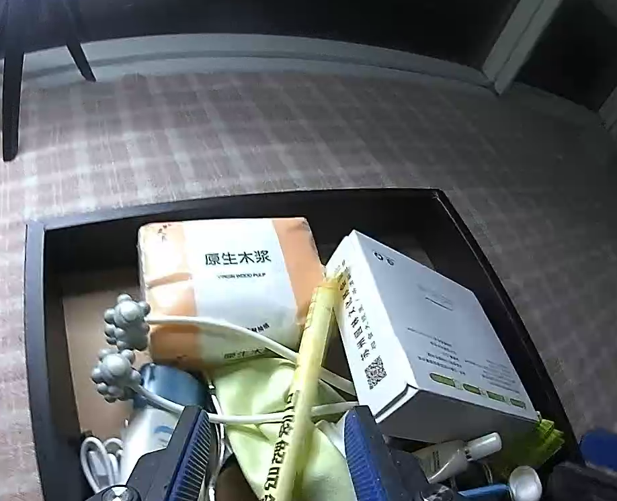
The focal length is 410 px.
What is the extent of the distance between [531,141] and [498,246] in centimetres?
38.4

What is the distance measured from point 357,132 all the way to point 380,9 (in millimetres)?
272

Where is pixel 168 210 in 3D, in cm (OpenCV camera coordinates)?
(-8.7, -2.7, 24.7)

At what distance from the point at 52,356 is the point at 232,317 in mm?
100

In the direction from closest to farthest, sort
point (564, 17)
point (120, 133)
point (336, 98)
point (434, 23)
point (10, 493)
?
point (10, 493) < point (120, 133) < point (336, 98) < point (434, 23) < point (564, 17)

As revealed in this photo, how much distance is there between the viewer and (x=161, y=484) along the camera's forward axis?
0.254 feet

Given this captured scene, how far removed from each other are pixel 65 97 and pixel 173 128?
13.8 centimetres

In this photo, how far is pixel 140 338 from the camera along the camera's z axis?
7.21 inches

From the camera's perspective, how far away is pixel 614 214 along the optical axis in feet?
2.102

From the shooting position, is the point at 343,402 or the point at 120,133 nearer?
the point at 343,402

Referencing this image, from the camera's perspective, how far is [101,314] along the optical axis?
237mm

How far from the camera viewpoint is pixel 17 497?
0.502 feet

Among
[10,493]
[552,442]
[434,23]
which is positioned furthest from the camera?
[434,23]

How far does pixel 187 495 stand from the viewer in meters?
0.082

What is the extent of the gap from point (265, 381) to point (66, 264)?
0.503ft

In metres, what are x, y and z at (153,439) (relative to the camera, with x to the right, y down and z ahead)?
(-0.070, 0.084, 0.162)

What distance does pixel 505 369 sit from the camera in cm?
22.8

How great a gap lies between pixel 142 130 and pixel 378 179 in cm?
23.6

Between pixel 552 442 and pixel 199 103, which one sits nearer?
pixel 552 442

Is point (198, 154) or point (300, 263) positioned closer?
point (300, 263)

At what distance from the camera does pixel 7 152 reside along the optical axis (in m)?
0.293

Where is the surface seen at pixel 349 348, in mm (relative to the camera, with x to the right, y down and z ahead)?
(22, 50, 207)

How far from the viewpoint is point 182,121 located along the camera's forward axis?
38.5 centimetres
